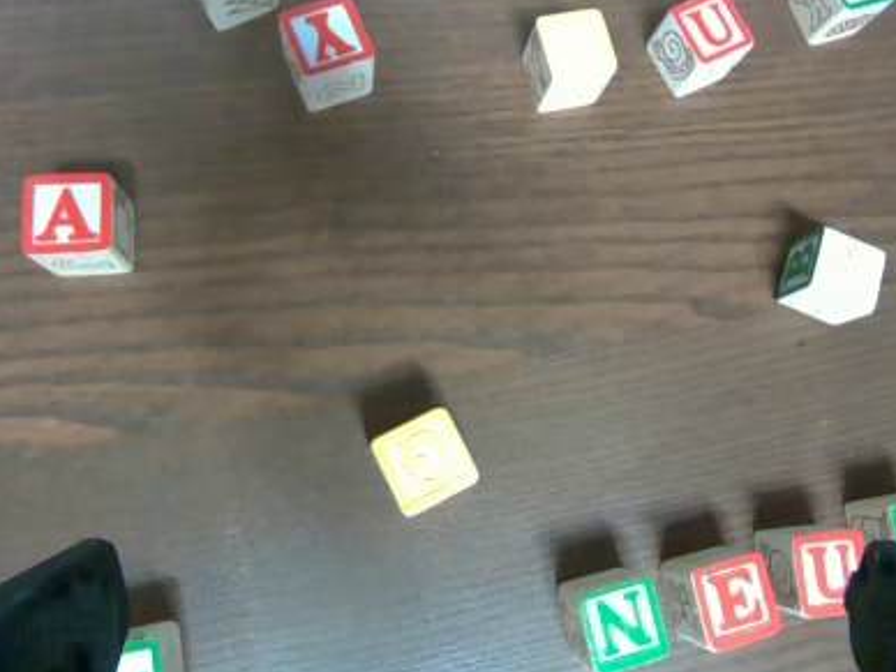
Which is nearer the gripper: the pale cube @ (837,264), or the yellow-faced cube @ (421,456)?
Answer:
yellow-faced cube
